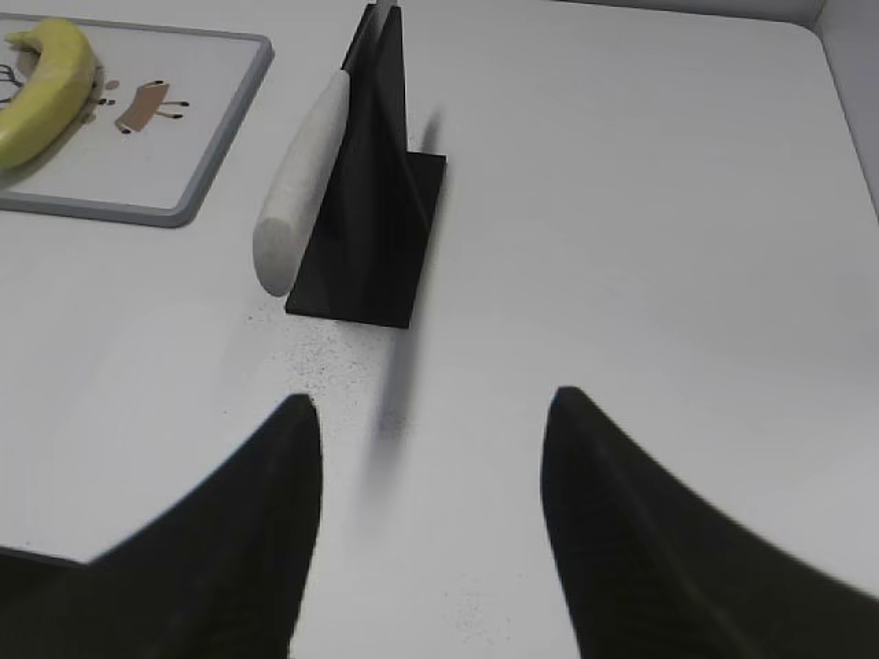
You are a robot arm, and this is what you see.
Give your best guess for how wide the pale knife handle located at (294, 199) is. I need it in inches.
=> 0.9 inches.
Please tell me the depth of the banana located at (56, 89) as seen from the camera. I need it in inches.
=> 19.8 inches.
